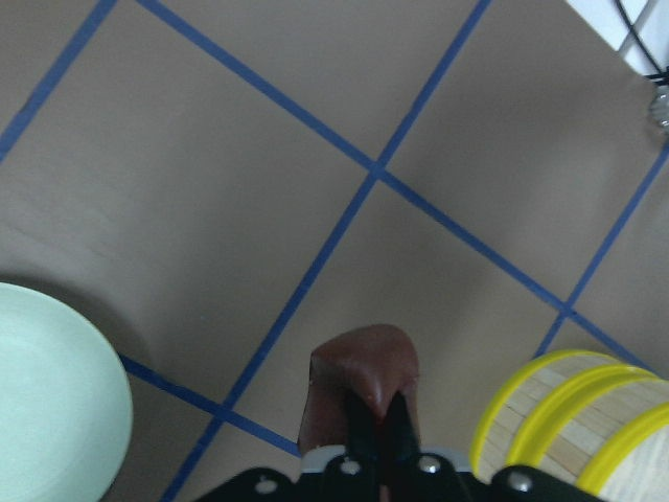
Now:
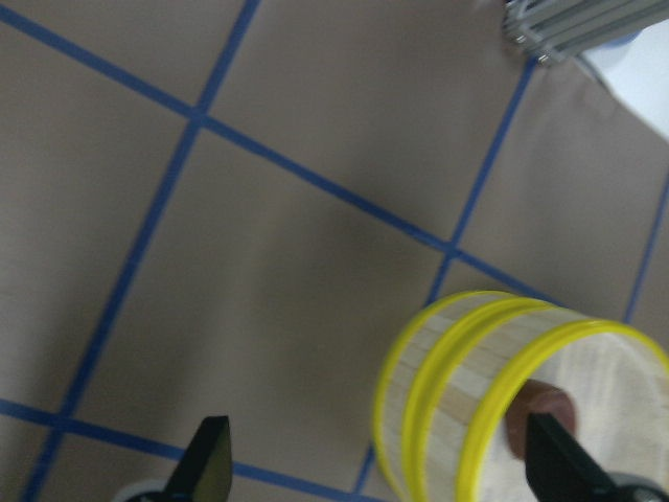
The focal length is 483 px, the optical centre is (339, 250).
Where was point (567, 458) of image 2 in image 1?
on the gripper
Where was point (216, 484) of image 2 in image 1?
on the gripper
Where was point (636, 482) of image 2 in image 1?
on the gripper
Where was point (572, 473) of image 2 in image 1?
on the gripper
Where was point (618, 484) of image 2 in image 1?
on the gripper
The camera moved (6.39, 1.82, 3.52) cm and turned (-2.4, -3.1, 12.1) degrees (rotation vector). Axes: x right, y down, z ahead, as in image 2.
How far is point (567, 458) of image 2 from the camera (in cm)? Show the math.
Same point in image 1: it moves with the camera, so can't triangulate
Estimated depth: about 12.0 cm
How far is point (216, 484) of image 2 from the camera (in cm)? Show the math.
Same point in image 1: it moves with the camera, so can't triangulate
Estimated depth: about 13.1 cm
